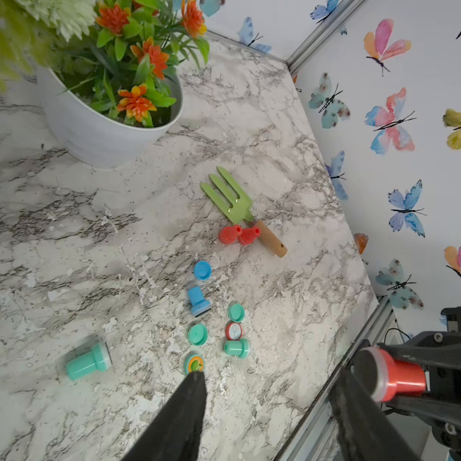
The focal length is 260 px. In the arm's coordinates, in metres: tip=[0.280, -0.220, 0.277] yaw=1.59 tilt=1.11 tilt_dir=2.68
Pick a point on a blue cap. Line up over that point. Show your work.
Blue cap: pixel (202, 269)
Spot straight below the gripper: (96, 373)
Error right in the image: about 0.102 m
Error up in the image: about 0.127 m
Image right, in the arm's axes = (cos(yaw), sin(yaw)) = (cos(1.59), sin(1.59)) = (-0.019, 1.000)
Image up, in the arm's axes = (-sin(yaw), cos(yaw)) = (-1.000, -0.019)
Move = error right * image right + error up * image up = 0.102 * (-0.019, 1.000) + 0.127 * (-1.000, -0.019) = (-0.129, 0.100) m
Goal = tip + move = (0.280, -0.220) + (-0.129, 0.100) = (0.151, -0.120) m
Distance to move = sqrt((-0.129)^2 + 0.100^2) = 0.163 m
Lined up before the move (within 0.02 m)? 0.163 >= 0.02, so no
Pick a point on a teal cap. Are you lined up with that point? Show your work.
Teal cap: pixel (235, 312)
Spot straight below the gripper: (96, 373)
Error right in the image: about 0.170 m
Error up in the image: about 0.078 m
Image right, in the arm's axes = (cos(yaw), sin(yaw)) = (cos(1.59), sin(1.59)) = (-0.019, 1.000)
Image up, in the arm's axes = (-sin(yaw), cos(yaw)) = (-1.000, -0.019)
Move = error right * image right + error up * image up = 0.170 * (-0.019, 1.000) + 0.078 * (-1.000, -0.019) = (-0.081, 0.169) m
Goal = tip + move = (0.280, -0.220) + (-0.081, 0.169) = (0.199, -0.051) m
Distance to move = sqrt((-0.081)^2 + 0.169^2) = 0.187 m
Lined up (within 0.02 m)? 0.187 >= 0.02, so no
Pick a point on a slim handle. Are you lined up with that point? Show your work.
Slim handle: pixel (269, 239)
Spot straight below the gripper: (96, 373)
Error right in the image: about 0.217 m
Error up in the image: about 0.203 m
Image right, in the arm's axes = (cos(yaw), sin(yaw)) = (cos(1.59), sin(1.59)) = (-0.019, 1.000)
Image up, in the arm's axes = (-sin(yaw), cos(yaw)) = (-1.000, -0.019)
Move = error right * image right + error up * image up = 0.217 * (-0.019, 1.000) + 0.203 * (-1.000, -0.019) = (-0.207, 0.213) m
Goal = tip + move = (0.280, -0.220) + (-0.207, 0.213) = (0.073, -0.007) m
Distance to move = sqrt((-0.207)^2 + 0.213^2) = 0.297 m
Lined up (within 0.02 m)? 0.297 >= 0.02, so no
